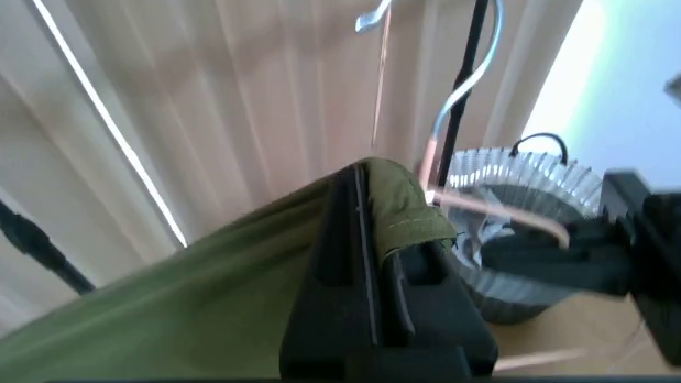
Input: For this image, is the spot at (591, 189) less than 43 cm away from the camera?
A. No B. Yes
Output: A
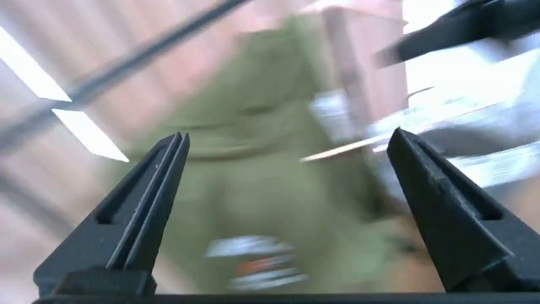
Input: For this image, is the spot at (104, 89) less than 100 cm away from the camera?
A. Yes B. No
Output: A
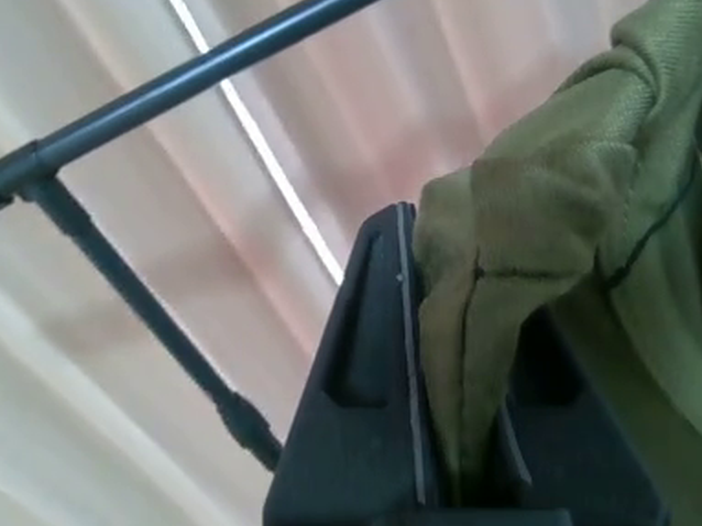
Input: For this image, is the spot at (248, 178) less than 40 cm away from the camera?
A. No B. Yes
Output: A
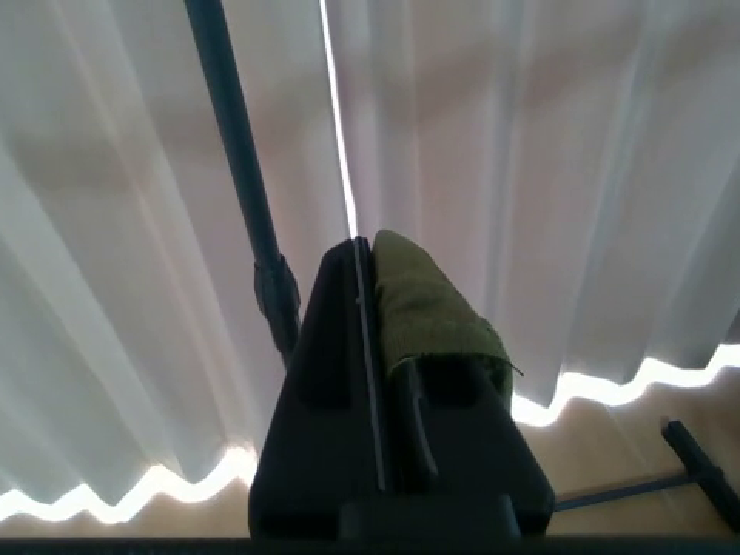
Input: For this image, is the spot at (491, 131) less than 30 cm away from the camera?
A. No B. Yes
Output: A
